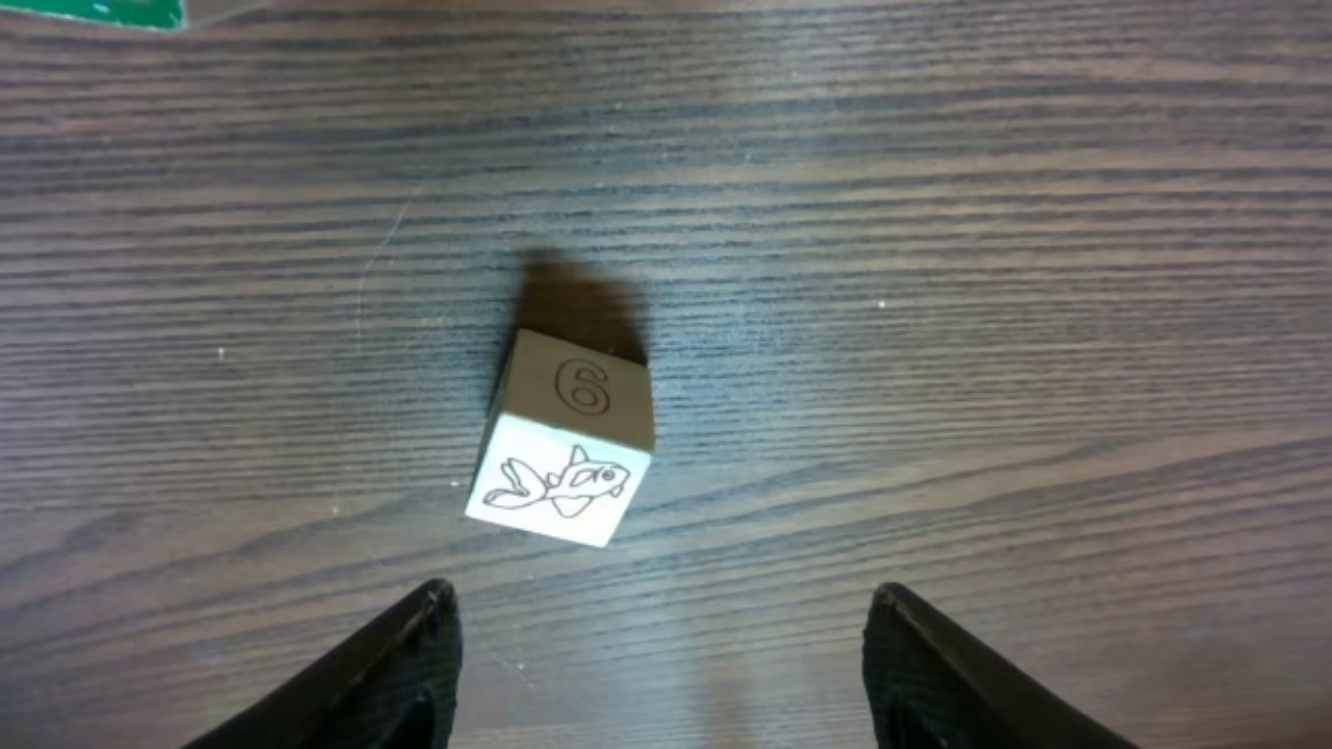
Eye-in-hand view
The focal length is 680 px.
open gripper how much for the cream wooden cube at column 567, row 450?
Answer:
Approximately 3.2 cm.
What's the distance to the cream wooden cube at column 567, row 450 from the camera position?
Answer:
The cream wooden cube at column 567, row 450 sits about 12.9 cm away.
